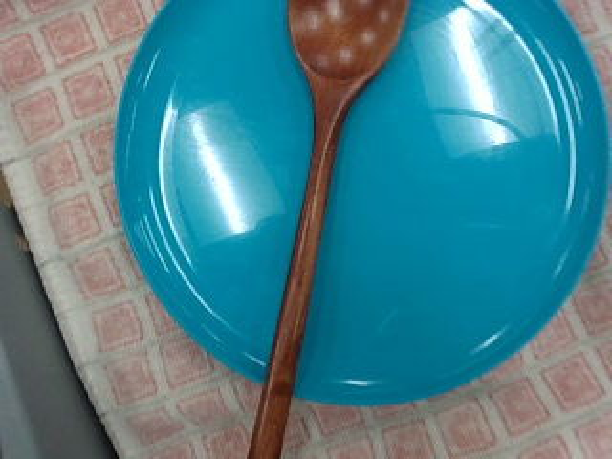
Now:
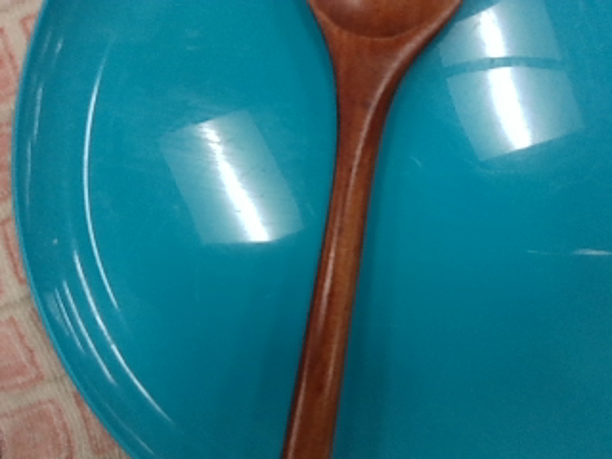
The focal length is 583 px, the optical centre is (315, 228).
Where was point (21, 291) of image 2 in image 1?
[115, 231]
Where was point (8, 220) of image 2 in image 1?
[105, 186]
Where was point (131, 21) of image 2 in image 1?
[188, 64]
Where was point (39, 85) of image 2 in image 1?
[135, 102]
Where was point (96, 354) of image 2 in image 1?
[163, 268]
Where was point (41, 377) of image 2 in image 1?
[124, 286]
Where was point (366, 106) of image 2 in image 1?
[330, 120]
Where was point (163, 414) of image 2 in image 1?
[204, 304]
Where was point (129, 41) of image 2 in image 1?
[187, 76]
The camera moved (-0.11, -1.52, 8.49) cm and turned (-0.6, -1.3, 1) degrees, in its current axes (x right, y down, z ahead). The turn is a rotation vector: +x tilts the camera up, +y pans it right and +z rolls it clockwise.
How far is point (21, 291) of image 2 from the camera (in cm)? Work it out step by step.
In image 1: (115, 231)
Lens distortion: small
Without the rotation = (115, 231) rotated by (0.6, 1.3, -1) degrees = (130, 228)
Parallax in x = 130 - 21 = 109 px
Pixels from centre = 130 - 315 = -185 px
Depth = (focal length * move right - pixels from centre * move ahead) / parallax = (583 * (-0.11) - (-185) * 8.49) / 109 = (-64.13 - (-1570.65)) / 109 = 1506.52 / 109 = 13.8 cm
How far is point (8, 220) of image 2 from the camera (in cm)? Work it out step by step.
In image 1: (105, 186)
Lens distortion: small
Without the rotation = (105, 186) rotated by (0.6, 1.3, -1) degrees = (119, 184)
Parallax in x = 119 - 8 = 111 px
Pixels from centre = 119 - 315 = -196 px
Depth = (focal length * move right - pixels from centre * move ahead) / parallax = (583 * (-0.11) - (-196) * 8.49) / 111 = (-64.13 - (-1664.04)) / 111 = 1599.91 / 111 = 14.4 cm
